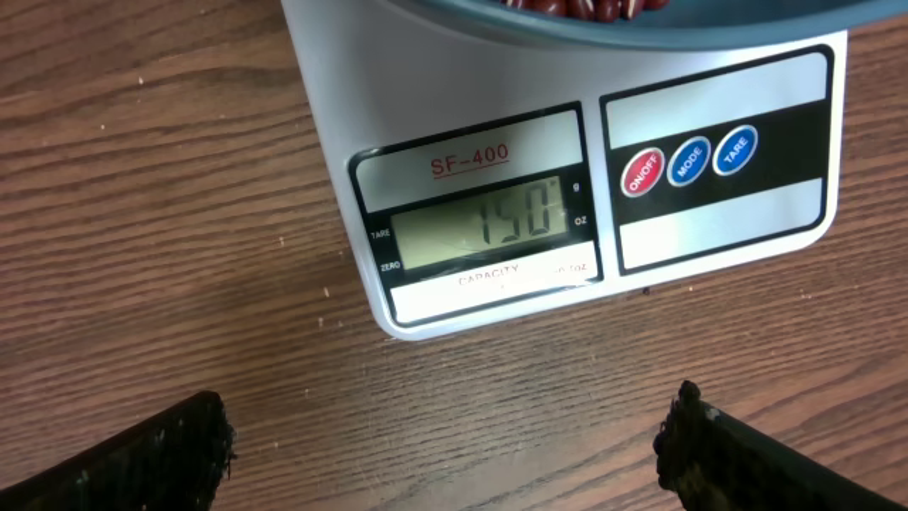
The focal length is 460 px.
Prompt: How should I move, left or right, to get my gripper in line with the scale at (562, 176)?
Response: right

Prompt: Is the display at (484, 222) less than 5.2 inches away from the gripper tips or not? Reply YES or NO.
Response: YES

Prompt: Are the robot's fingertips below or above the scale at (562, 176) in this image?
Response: below

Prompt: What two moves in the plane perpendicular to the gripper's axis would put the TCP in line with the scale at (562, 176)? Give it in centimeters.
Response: 3 centimeters right / 3 centimeters up

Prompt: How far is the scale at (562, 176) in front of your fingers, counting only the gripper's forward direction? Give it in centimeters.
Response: 6 centimeters

